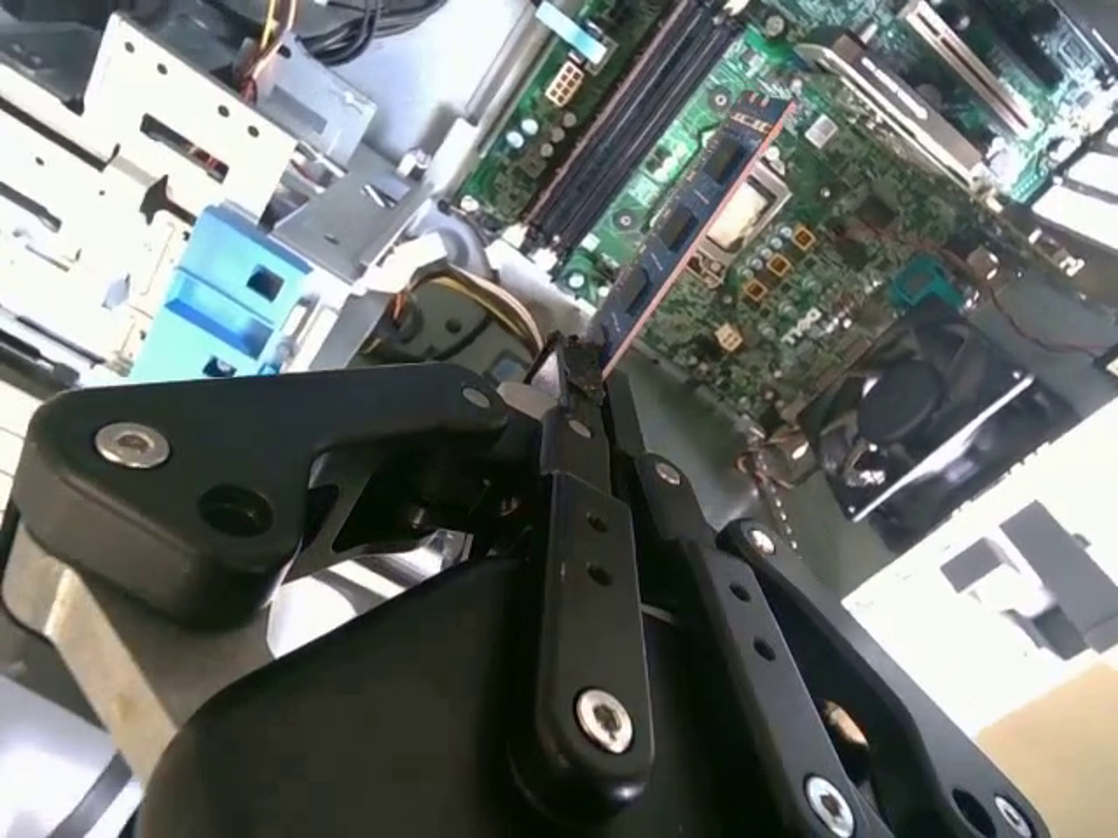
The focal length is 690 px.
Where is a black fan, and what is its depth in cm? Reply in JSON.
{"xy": [933, 411], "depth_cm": 29.6}
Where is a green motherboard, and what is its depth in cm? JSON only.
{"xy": [841, 231], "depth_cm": 37.4}
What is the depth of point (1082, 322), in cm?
28.7
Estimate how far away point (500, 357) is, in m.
0.429
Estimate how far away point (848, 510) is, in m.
0.304
